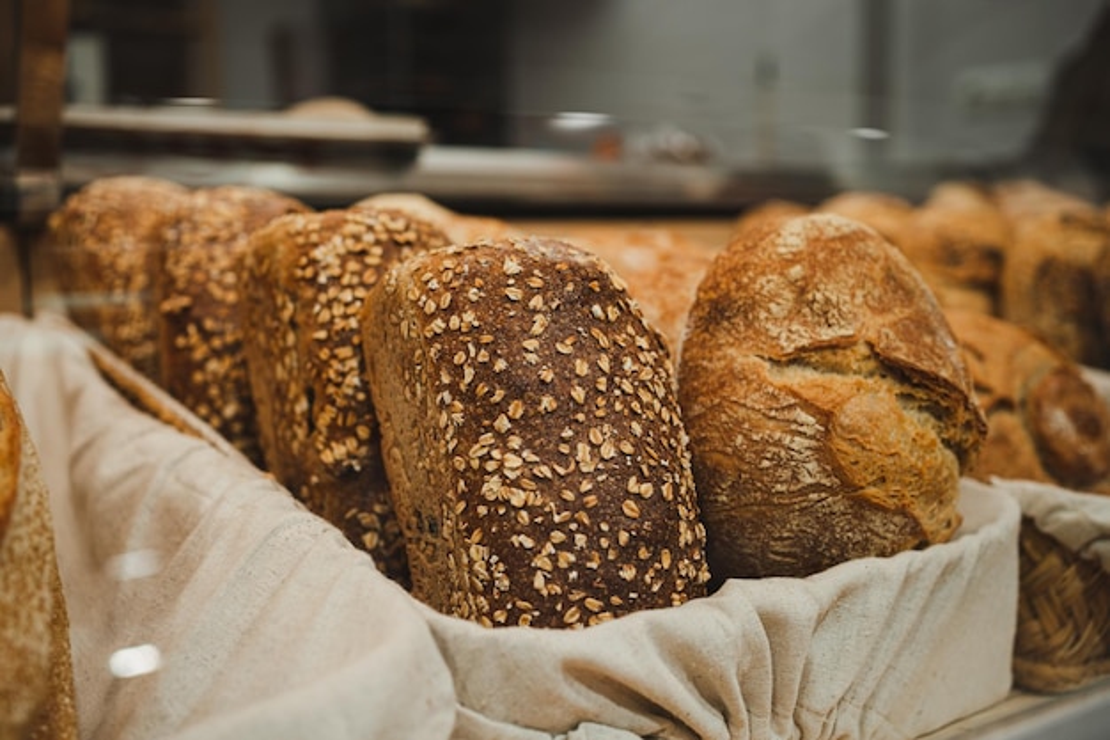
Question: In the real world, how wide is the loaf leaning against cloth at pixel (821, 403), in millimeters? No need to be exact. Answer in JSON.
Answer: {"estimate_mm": 151}

